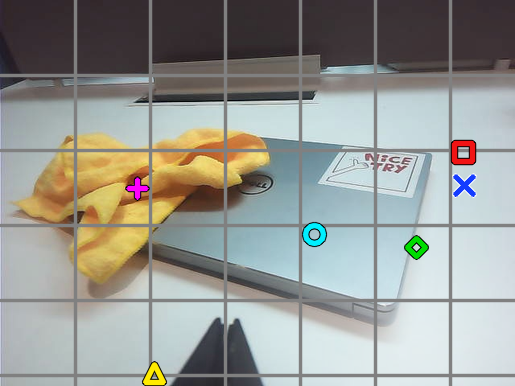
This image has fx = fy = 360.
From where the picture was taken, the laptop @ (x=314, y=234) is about 31cm away.
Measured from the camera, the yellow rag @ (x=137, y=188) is 37cm away.
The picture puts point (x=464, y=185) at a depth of 38cm.
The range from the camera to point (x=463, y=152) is 44cm.
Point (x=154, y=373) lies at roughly 24cm from the camera.
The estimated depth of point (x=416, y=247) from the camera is 31cm.
